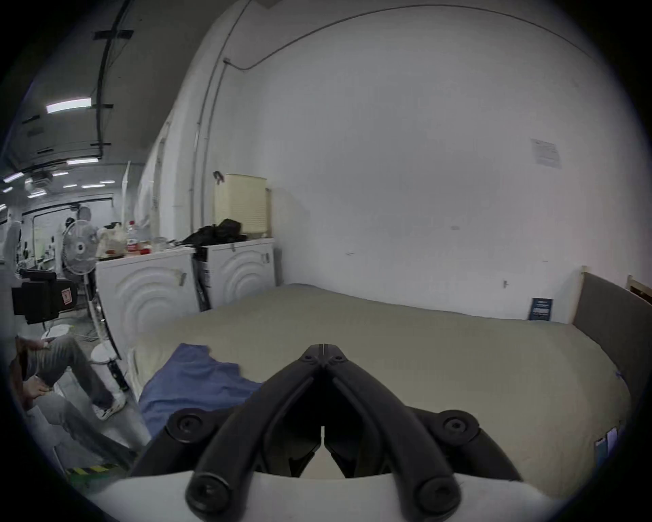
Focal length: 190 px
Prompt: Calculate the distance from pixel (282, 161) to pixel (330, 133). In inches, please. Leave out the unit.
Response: 19.2

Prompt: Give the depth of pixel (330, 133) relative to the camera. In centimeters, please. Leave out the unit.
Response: 118.4

